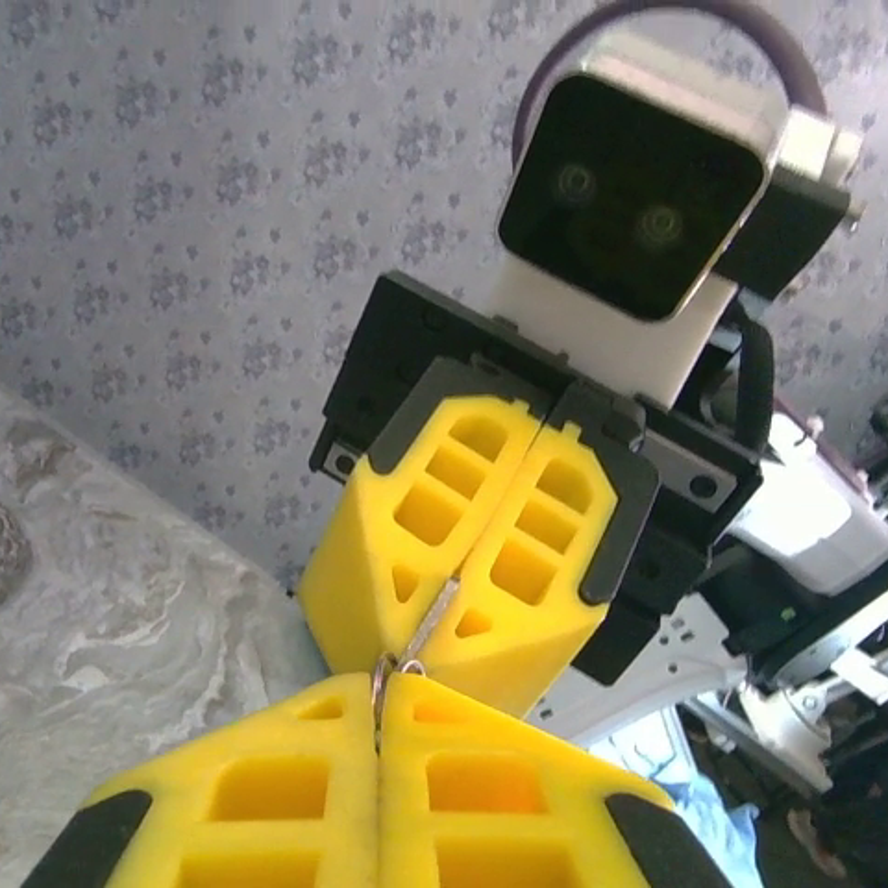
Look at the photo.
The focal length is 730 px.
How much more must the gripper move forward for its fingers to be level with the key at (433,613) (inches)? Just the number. 0.9
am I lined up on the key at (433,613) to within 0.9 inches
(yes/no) Yes
